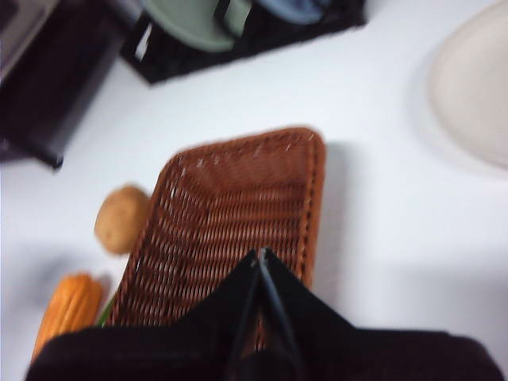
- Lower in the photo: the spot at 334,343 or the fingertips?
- The spot at 334,343
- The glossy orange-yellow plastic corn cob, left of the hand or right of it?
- Left
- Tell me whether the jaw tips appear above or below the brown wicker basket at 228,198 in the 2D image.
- Below
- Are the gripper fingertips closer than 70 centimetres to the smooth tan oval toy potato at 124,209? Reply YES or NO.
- YES
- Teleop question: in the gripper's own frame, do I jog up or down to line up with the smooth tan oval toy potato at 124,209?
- Down
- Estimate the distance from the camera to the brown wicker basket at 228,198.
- 40.9 centimetres
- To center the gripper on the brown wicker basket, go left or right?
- Left
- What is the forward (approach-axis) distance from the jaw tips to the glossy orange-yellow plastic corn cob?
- 19.9 centimetres
